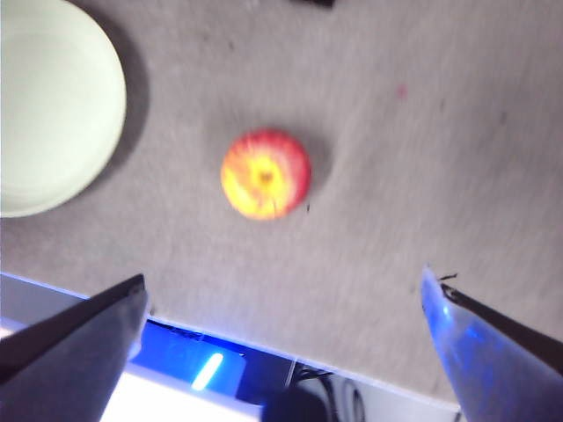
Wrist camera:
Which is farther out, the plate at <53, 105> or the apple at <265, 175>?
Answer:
The plate.
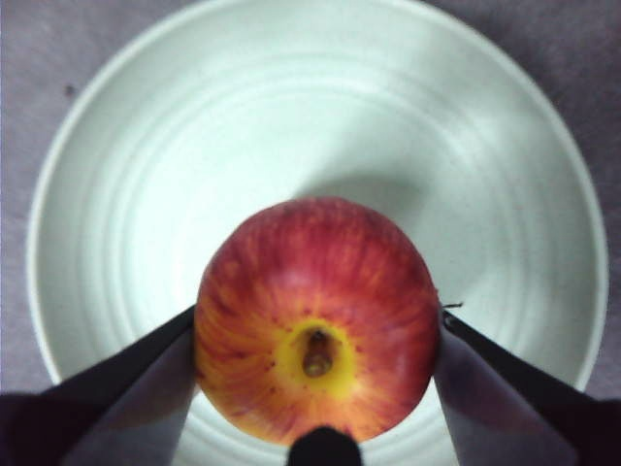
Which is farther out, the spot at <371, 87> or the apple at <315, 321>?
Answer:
The spot at <371, 87>.
